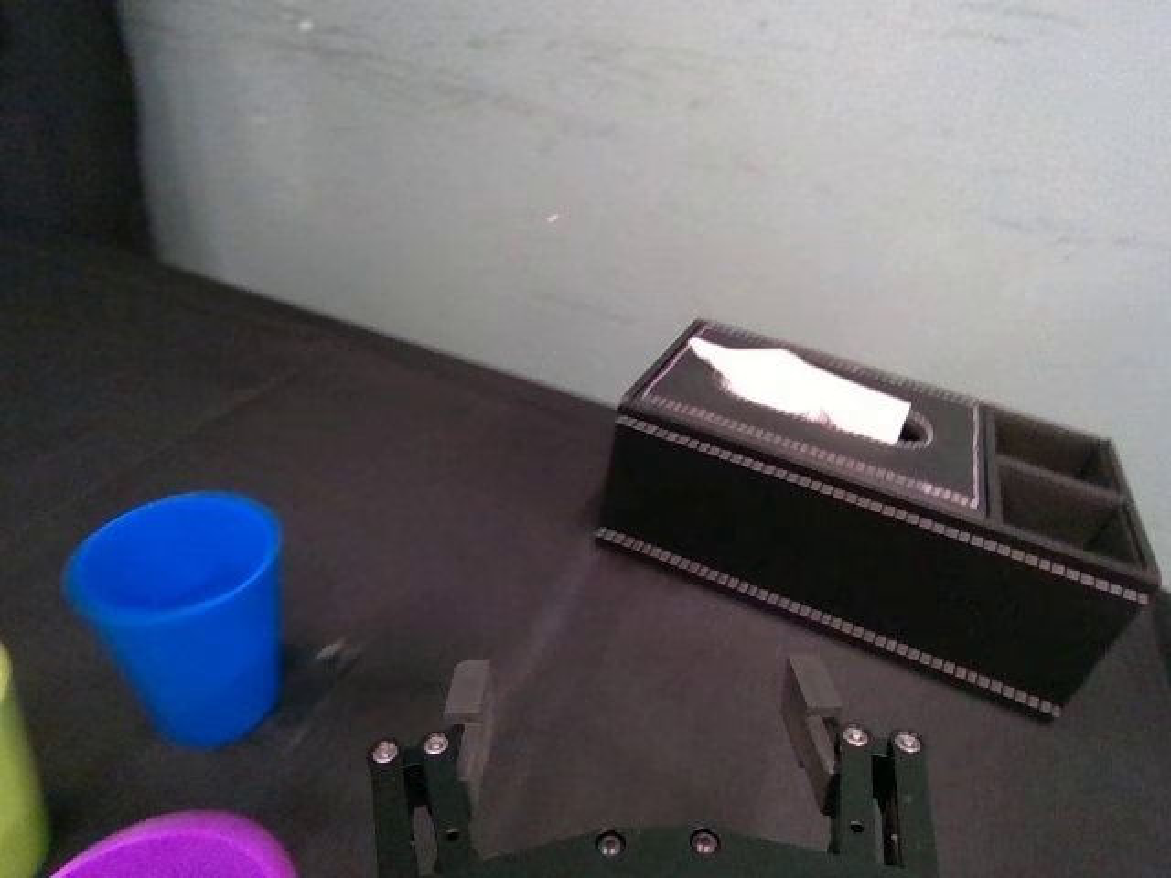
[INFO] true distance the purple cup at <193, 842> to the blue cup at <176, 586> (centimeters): 13.8
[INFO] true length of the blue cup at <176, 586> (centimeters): 9.2
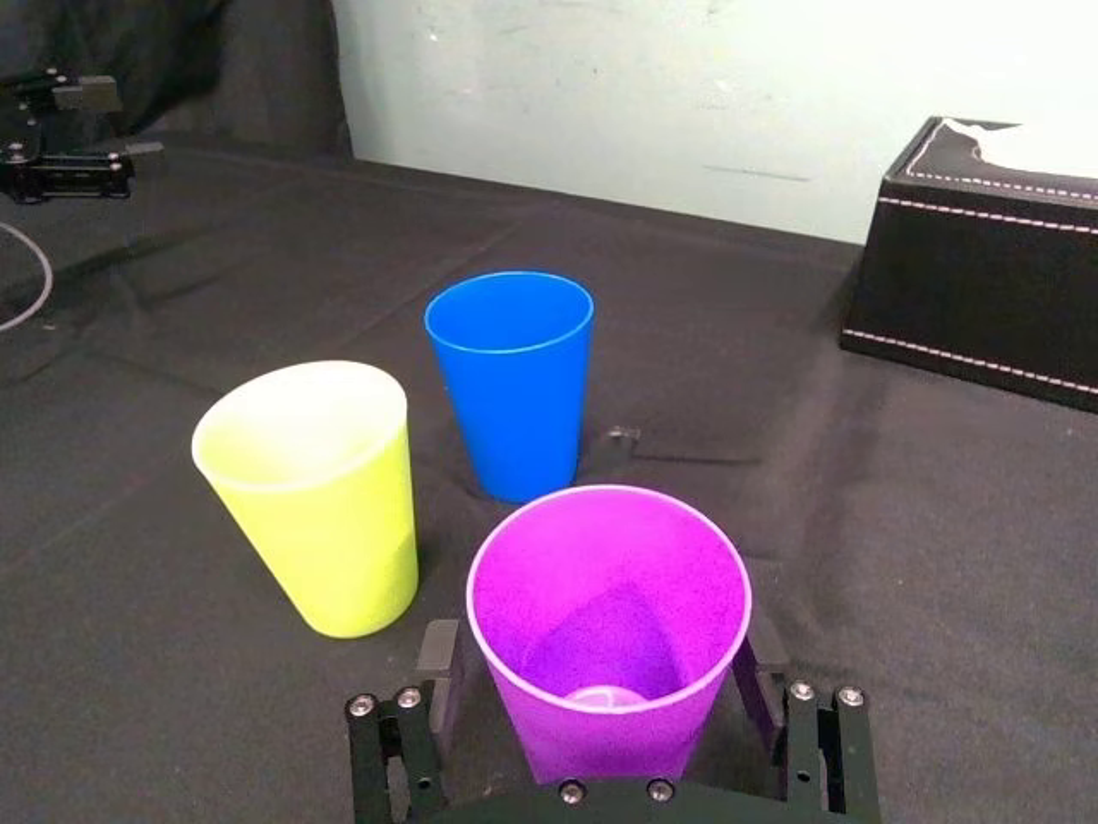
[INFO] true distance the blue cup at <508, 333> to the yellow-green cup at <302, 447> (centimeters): 10.1
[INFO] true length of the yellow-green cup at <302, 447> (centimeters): 9.2
